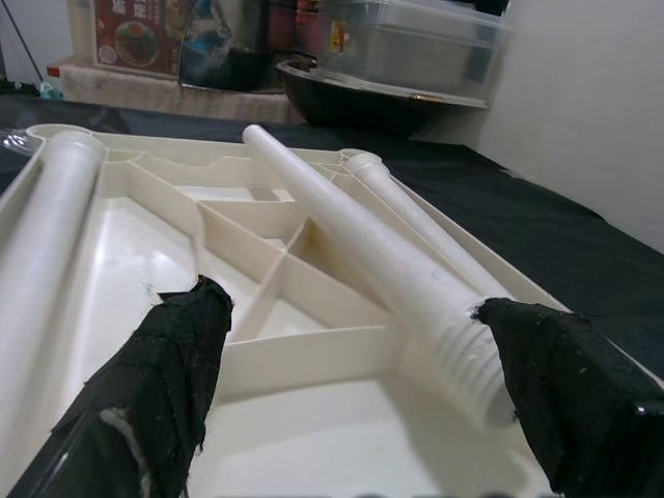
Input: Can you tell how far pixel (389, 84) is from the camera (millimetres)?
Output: roughly 764 millimetres
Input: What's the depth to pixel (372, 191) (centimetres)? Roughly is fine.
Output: roughly 40 centimetres
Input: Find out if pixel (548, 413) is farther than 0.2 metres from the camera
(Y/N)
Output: N
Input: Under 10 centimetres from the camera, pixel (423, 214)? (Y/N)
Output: N
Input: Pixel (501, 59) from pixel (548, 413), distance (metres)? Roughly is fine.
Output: roughly 0.86 metres
